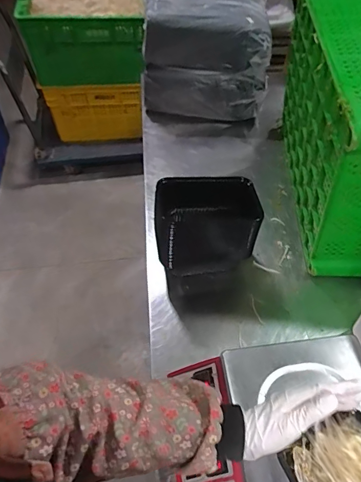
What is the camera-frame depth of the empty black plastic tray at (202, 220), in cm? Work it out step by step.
Edge pixels: (153, 221), (263, 221)
Real size across the view ~ 21.3 cm
Size in the image = 263 - 153 = 110 px
Focal length ~ 400 px
Depth = focal length * real size / size in the image = 400 * 21.3 / 110 = 77.5 cm
